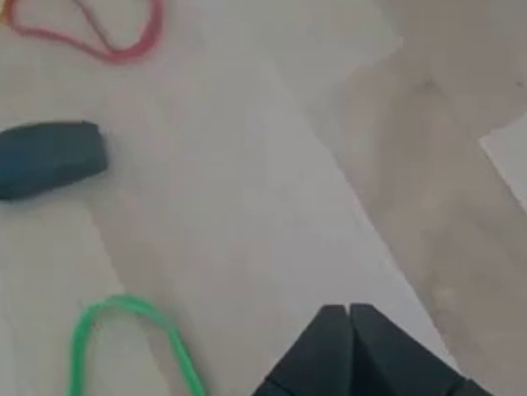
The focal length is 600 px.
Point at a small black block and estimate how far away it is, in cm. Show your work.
Pixel: (37, 157)
Endpoints: (27, 124), (44, 190)
Span in pixels = sqrt((44 - 27)^2 + (190 - 124)^2) = 68 px
Actual span: about 2.5 cm
Distance = focal length * actual span / span in pixels = 600 * 2.5 / 68 = 22.1 cm
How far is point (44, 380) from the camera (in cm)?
22.0
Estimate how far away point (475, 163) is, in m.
0.213
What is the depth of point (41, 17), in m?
0.262
